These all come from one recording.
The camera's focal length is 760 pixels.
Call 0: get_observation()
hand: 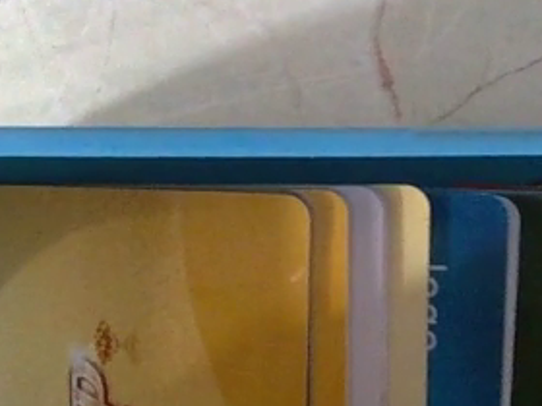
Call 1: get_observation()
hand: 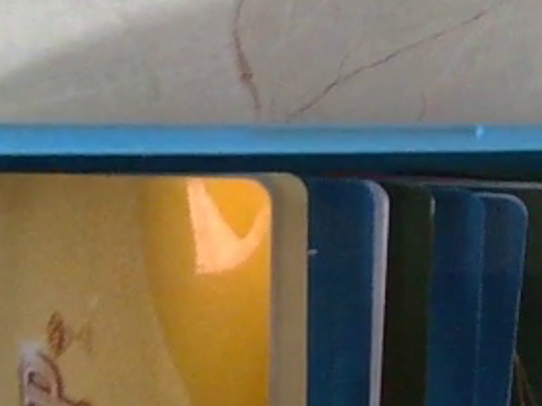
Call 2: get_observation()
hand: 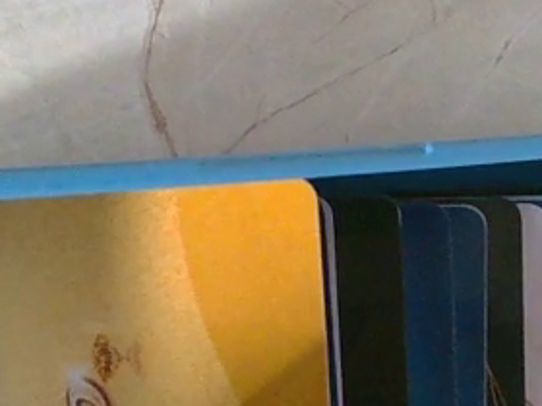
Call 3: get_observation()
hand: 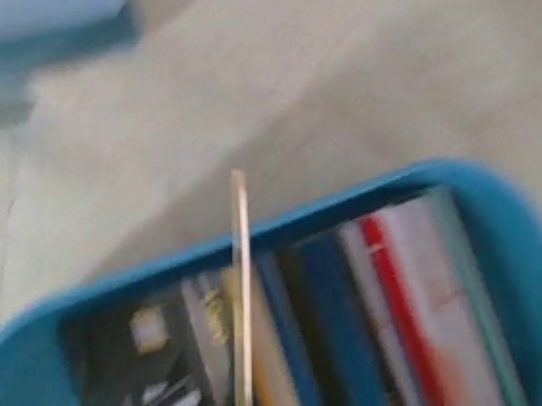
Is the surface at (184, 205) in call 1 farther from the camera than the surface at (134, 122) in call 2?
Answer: No.
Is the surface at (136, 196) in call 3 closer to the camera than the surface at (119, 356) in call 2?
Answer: No.
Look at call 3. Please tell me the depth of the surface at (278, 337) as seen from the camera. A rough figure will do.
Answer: 23 centimetres.
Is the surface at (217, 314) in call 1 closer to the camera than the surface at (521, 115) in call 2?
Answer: Yes.
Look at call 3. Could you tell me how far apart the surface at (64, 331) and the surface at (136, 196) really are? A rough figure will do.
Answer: 5 centimetres.
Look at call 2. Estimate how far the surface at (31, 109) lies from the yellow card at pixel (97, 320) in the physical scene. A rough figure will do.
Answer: 4 centimetres.
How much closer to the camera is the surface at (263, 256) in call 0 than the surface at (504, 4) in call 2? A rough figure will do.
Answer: 4 centimetres.
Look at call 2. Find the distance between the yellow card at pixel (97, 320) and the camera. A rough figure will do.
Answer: 8 centimetres.
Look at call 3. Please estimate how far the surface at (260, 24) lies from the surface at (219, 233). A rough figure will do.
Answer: 8 centimetres.
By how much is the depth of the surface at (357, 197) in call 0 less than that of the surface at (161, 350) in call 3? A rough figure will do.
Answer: 13 centimetres.
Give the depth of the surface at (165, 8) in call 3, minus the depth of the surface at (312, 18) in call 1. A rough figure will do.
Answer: 15 centimetres.
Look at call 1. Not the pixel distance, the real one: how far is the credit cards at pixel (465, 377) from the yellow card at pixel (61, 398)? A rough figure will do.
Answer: 5 centimetres.
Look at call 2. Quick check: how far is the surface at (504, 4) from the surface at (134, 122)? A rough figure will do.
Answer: 7 centimetres.
